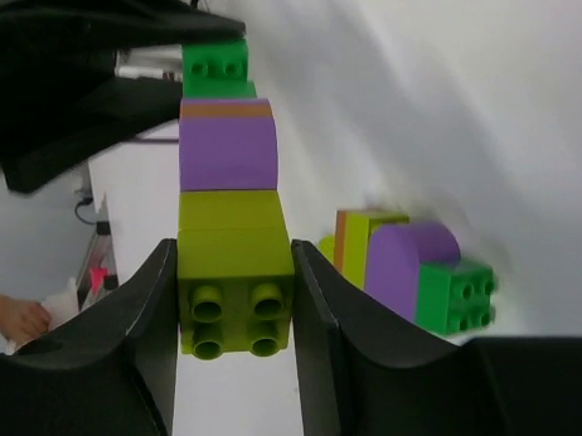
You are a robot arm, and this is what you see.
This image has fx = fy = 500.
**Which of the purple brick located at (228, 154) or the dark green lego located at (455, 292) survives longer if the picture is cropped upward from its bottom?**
The purple brick.

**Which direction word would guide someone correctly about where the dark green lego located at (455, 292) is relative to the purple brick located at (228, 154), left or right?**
Right.

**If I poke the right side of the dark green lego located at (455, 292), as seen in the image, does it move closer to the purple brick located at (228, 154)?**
Yes.

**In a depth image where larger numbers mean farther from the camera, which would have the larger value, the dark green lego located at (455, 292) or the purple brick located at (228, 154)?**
The dark green lego.

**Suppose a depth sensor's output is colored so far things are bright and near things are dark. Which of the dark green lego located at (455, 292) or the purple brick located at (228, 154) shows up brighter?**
The dark green lego.

